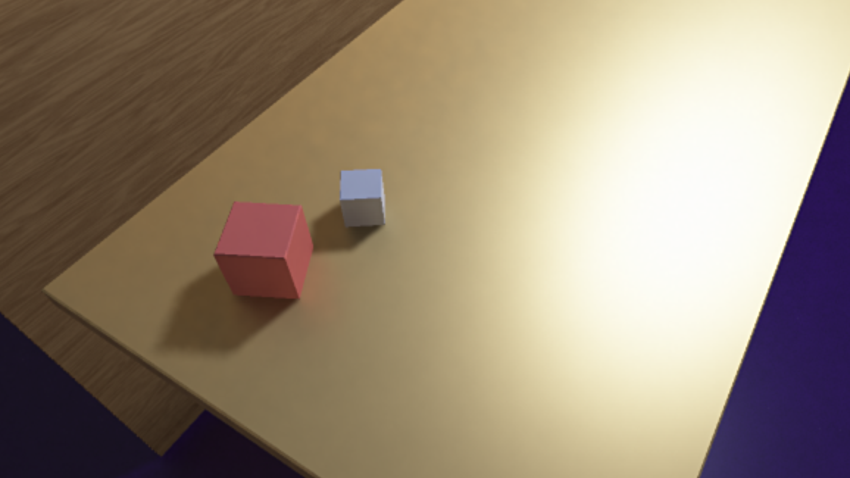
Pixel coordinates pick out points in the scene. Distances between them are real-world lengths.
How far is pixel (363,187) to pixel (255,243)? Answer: about 4.6 inches
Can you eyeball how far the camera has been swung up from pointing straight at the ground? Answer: about 40 deg
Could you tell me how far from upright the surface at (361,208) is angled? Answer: about 0 deg
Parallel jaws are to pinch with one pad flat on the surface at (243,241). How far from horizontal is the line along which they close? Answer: about 90 deg
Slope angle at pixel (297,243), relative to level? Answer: about 89 deg
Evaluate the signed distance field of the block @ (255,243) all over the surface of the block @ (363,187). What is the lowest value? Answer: about 1.4 inches
